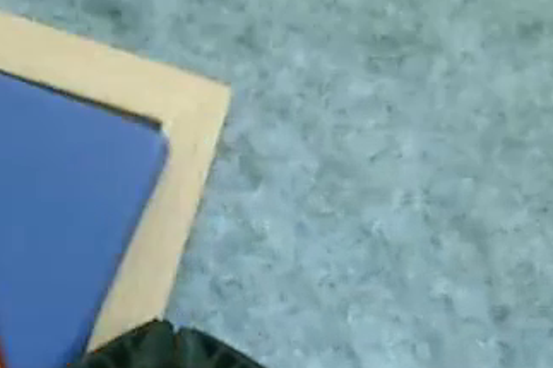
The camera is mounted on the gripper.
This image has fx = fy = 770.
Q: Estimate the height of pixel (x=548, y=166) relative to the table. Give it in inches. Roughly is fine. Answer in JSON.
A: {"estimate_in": 0}
